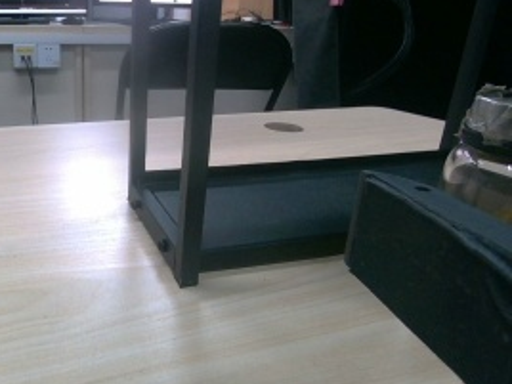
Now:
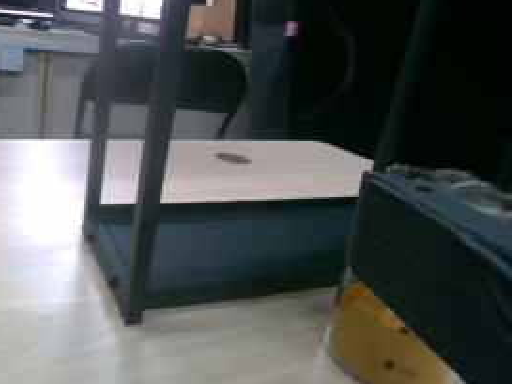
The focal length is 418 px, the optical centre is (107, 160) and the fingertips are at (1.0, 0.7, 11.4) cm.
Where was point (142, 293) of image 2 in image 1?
[196, 255]
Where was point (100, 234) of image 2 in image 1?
[147, 200]
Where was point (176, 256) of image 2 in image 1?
[230, 218]
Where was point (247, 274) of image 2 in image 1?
[311, 231]
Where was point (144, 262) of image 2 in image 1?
[195, 226]
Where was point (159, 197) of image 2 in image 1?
[206, 163]
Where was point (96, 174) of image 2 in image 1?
[138, 146]
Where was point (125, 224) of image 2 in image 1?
[172, 190]
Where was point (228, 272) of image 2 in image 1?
[289, 230]
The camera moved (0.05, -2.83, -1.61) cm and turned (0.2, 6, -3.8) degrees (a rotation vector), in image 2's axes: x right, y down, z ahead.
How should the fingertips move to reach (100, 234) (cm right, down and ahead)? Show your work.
Same point in image 1: (147, 200)
Lens distortion: small
Without the rotation = (147, 200) rotated by (-0.2, -6, 3.8) degrees = (100, 202)
Parallax in y = 202 − 234 = -32 px
Pixels from centre = 202 − 160 = 42 px
Depth = (focal length × move down − pixels from centre × move ahead) / parallax = (418 × (-2.83) − 42 × (-1.61)) / (-32) = (-1182.94 − (-67.62)) / (-32) = -1115.32 / (-32) = 34.9 cm
Right of the camera = (x − centre x) × depth / focal length = (100 − 107) × 34.9 / 418 = -0.6 cm
Down from the camera = (y − centre y) × depth / focal length = (234 − 160) × 34.9 / 418 = 6.2 cm
From the fingertips = (right, down, depth) − fingertips = (-0.6, 6.2, 34.9) − (1.0, 0.7, 11.4) = (-1.6, 5.5, 23.5) cm
Would closing now pinch that exact spot? no
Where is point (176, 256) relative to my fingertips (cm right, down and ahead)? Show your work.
Same point in image 1: (230, 218)
Lens distortion: small
Without the rotation = (230, 218) rotated by (-0.2, -6, 3.8) degrees = (180, 224)
Parallax in y = 224 − 256 = -32 px
Pixels from centre = 224 − 160 = 64 px
Depth = (focal length × move down − pixels from centre × move ahead) / parallax = (418 × (-2.83) − 64 × (-1.61)) / (-32) = (-1182.94 − (-103.04)) / (-32) = -1079.9 / (-32) = 33.7 cm
Right of the camera = (x − centre x) × depth / focal length = (176 − 107) × 33.7 / 418 = 5.6 cm
Down from the camera = (y − centre y) × depth / focal length = (256 − 160) × 33.7 / 418 = 7.7 cm
From the fingertips = (right, down, depth) − fingertips = (5.6, 7.7, 33.7) − (1.0, 0.7, 11.4) = (4.6, 7.0, 22.3) cm
Would closing now pinch that exact spot? no
